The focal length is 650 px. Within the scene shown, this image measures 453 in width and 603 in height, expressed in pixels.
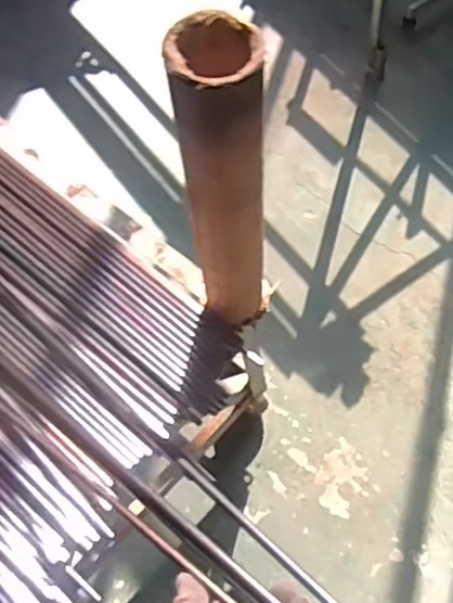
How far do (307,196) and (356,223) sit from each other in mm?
156

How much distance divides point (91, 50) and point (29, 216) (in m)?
1.20

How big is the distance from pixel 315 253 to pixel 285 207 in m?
0.15

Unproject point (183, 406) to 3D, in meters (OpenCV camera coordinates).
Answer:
(-0.057, 0.153, 0.945)

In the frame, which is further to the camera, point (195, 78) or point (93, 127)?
point (93, 127)

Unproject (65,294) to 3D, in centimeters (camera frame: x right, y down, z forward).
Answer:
(-25.0, -0.8, 108.5)

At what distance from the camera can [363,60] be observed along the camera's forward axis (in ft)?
6.44

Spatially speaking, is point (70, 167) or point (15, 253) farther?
point (70, 167)

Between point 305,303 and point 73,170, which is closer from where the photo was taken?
point 305,303

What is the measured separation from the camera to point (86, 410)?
1.01 meters

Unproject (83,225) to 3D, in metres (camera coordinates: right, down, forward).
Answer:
(-0.229, -0.123, 1.132)

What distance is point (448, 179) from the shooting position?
1.80 metres

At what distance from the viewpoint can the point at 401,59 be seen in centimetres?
205.9

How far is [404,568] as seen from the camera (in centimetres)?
130.2

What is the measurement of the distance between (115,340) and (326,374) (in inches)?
25.96

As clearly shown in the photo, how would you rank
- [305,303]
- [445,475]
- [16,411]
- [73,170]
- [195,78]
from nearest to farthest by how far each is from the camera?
[195,78] → [16,411] → [445,475] → [305,303] → [73,170]

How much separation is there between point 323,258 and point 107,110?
78.5cm

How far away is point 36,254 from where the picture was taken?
112.7 cm

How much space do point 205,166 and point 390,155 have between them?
1.29 meters

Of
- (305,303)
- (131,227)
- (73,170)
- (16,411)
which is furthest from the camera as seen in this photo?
(73,170)

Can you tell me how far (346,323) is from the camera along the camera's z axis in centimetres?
159.9

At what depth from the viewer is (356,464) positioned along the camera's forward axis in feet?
4.66

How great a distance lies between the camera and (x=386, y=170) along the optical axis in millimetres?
1822
